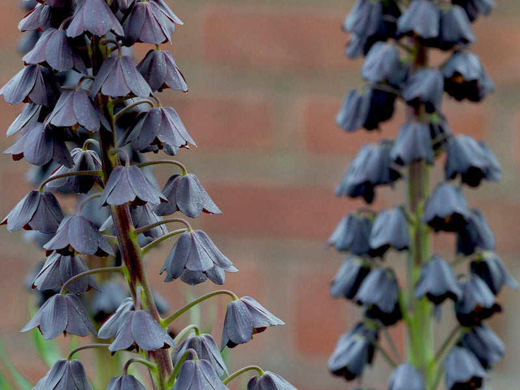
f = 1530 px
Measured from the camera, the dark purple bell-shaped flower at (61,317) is 65.9 centimetres away.
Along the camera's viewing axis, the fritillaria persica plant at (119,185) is 63.7 centimetres out.
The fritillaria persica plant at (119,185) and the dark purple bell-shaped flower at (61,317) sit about 6.7 centimetres from each other.
